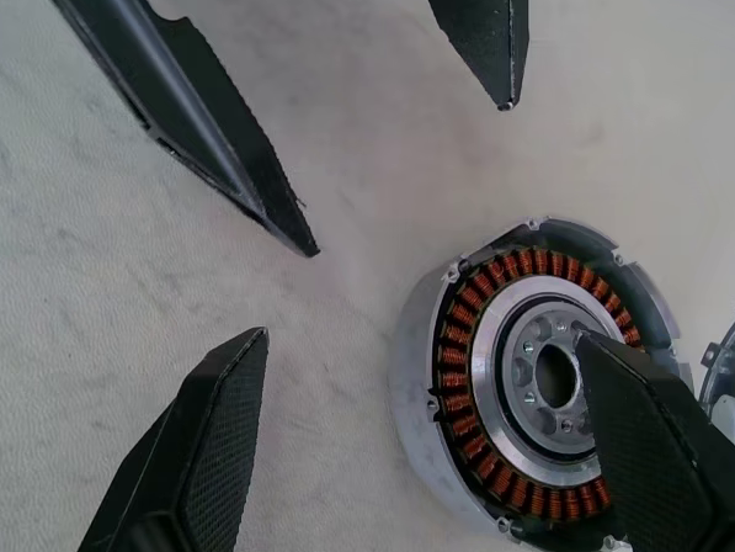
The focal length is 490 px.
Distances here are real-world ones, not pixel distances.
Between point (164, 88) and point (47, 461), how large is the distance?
7.7 centimetres

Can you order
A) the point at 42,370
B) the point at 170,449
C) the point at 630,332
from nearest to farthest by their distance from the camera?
1. the point at 170,449
2. the point at 42,370
3. the point at 630,332

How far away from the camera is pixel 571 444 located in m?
0.126

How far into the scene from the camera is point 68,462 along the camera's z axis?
0.322 feet

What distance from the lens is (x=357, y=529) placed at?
118 mm

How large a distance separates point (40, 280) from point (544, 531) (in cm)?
13.1

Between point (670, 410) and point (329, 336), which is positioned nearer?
point (670, 410)

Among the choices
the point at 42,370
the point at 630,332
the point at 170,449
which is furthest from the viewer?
the point at 630,332

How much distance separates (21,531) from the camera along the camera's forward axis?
0.092 m

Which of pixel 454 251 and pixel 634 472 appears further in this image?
pixel 454 251

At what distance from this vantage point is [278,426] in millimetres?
118

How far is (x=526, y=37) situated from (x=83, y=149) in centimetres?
11.4

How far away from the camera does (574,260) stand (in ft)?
0.484

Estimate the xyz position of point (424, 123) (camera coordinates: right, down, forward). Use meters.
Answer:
(0.019, -0.052, 0.166)

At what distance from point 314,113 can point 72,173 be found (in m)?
0.069

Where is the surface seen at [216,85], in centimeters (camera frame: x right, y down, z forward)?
(-2.7, -3.4, 8.6)

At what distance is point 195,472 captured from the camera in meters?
0.063

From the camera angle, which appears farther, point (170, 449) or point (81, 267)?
point (81, 267)

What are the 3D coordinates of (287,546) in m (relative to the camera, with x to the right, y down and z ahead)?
(-0.018, 0.062, 0.111)

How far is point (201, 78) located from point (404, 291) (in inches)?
3.28

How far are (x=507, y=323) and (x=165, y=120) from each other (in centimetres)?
9.7

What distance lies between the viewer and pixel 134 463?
6.4 centimetres

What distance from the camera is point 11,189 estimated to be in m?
0.110
